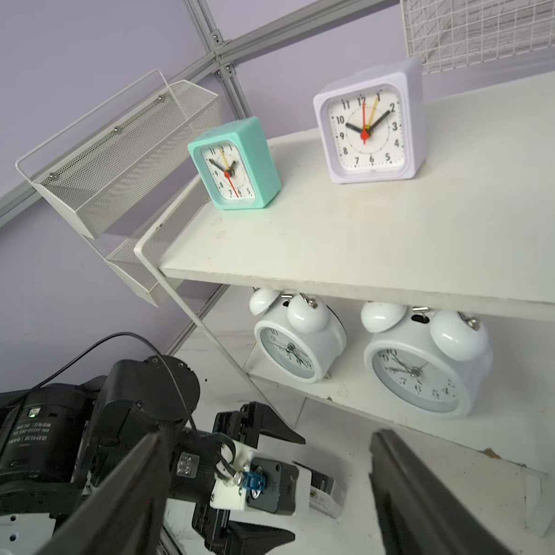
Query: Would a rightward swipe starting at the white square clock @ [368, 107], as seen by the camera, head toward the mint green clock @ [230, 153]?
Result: No
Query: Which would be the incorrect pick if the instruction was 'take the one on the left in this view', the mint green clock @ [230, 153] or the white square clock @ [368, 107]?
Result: The white square clock
